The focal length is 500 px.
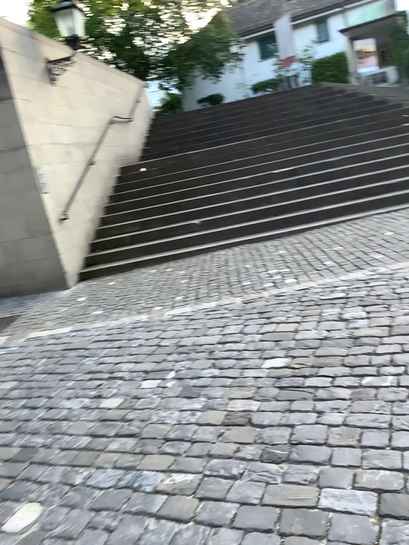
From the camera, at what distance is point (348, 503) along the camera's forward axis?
5.92ft

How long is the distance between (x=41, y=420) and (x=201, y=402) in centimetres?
99

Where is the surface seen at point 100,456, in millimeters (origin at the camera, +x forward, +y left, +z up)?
(2486, 514, -910)

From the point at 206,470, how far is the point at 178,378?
105 centimetres

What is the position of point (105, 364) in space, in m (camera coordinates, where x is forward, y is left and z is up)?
(3.71, 0.73, -0.68)

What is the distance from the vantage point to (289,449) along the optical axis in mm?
2194

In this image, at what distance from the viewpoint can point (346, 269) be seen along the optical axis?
4.70m

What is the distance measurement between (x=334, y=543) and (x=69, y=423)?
67.9 inches

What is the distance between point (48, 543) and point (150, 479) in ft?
1.55

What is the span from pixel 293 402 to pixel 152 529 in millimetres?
982

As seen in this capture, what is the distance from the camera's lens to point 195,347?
3676mm

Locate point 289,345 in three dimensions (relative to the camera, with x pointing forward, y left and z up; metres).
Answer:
(3.29, -0.55, -0.48)

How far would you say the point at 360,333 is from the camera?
3214 millimetres

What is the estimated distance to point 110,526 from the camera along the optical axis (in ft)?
6.48

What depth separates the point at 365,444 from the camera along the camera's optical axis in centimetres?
210

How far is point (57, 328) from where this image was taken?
496cm

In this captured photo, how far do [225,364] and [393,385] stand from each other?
1.09m

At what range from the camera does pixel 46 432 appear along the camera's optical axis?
9.36 feet
